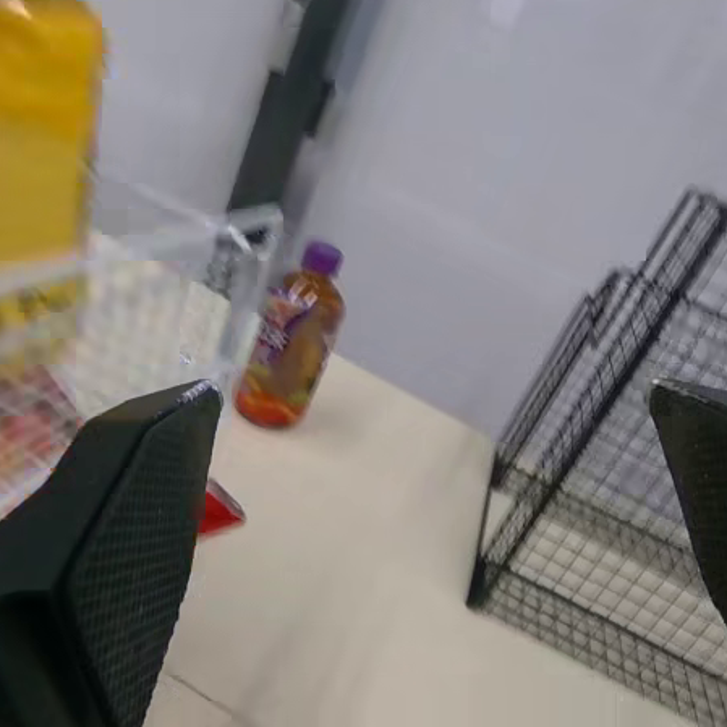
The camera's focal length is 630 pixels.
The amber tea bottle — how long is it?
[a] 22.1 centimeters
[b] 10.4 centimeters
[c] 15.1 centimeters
c
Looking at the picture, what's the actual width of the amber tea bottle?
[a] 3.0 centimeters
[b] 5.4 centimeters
b
